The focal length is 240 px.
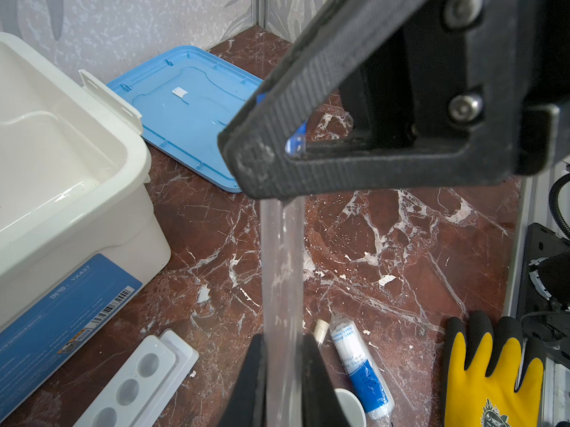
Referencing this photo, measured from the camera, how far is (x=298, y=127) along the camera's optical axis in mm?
62

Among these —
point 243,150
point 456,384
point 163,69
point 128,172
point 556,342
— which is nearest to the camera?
point 243,150

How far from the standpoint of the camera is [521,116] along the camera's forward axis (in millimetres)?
65

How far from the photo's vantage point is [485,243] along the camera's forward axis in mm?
379

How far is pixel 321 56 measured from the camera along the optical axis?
0.056 m

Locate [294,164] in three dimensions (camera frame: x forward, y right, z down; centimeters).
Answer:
(6.5, 0.3, -1.3)

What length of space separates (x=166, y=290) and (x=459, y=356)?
350 millimetres

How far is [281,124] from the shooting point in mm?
61

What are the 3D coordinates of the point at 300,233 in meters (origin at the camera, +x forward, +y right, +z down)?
(0.079, 0.005, 0.006)

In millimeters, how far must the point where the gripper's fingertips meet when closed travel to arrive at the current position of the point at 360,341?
200

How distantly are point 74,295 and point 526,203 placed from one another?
65.3cm

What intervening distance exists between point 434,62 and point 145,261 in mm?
283

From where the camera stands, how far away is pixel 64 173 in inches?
12.72

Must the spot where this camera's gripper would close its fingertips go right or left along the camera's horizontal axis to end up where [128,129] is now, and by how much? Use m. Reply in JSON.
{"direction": "left", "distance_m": 0.120}

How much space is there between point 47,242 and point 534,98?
0.720 feet

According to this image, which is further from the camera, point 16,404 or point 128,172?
point 16,404

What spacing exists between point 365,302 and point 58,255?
12.17 inches

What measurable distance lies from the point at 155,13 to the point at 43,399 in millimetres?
587

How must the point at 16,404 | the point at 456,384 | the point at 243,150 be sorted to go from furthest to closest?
the point at 456,384
the point at 16,404
the point at 243,150

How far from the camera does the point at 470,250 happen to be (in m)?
0.370

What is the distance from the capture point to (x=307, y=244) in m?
0.346

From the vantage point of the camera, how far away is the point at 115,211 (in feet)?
0.598

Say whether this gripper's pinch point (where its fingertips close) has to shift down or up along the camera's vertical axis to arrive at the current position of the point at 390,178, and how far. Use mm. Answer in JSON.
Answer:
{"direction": "up", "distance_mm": 60}

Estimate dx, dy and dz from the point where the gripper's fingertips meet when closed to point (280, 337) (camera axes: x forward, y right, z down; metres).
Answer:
(-0.012, -0.002, -0.011)

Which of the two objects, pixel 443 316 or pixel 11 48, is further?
pixel 443 316

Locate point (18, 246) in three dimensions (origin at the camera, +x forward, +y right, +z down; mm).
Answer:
(133, -147, 17)

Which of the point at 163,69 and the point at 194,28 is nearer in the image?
the point at 163,69
